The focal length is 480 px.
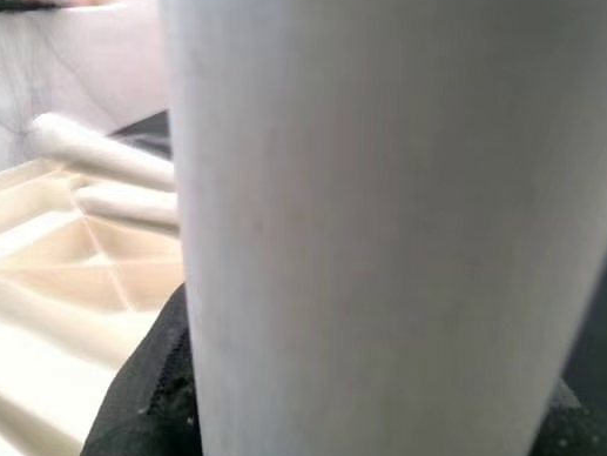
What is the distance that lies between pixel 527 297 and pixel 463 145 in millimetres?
20

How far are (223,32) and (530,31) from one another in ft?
0.095

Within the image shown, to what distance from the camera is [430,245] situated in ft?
0.162

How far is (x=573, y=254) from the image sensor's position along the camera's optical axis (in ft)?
0.180

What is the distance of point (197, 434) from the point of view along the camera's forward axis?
0.062 meters

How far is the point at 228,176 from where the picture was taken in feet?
0.174

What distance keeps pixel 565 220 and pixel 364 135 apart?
2.4 cm

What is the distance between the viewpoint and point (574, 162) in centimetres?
4.9

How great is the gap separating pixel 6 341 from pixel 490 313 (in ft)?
0.814

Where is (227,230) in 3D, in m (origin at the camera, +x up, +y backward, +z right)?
(0.000, -0.055, -0.009)

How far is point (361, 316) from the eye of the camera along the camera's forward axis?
5.3 centimetres

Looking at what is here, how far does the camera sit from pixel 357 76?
4.4cm

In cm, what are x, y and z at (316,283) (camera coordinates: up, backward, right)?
(-0.6, -5.3, 0.1)

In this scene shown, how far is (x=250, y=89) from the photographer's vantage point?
0.158 ft

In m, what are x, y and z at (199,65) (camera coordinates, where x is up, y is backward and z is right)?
(0.018, -0.051, -0.011)

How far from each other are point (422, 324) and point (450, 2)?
0.032 m

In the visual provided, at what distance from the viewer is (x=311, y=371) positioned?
0.187 feet
